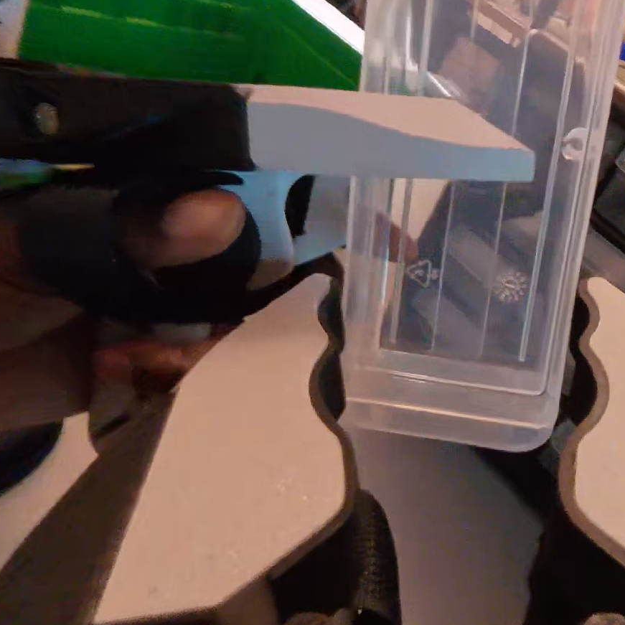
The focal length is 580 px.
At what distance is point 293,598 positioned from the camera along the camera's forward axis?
7.0cm

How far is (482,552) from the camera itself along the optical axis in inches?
11.42

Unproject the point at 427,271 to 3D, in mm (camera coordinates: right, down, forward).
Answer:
(27, -9, 128)

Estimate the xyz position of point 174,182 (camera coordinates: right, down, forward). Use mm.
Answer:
(-24, -25, 124)

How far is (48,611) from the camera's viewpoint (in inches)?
2.77

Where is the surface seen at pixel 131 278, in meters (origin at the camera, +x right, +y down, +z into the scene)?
(-0.033, -0.006, 0.130)

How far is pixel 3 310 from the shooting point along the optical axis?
0.514ft

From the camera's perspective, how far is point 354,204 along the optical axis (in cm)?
12.4

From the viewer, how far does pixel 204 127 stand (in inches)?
4.55

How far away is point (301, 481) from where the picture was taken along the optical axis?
0.260 feet

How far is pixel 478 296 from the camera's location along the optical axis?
4.94 inches

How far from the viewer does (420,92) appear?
0.122 metres
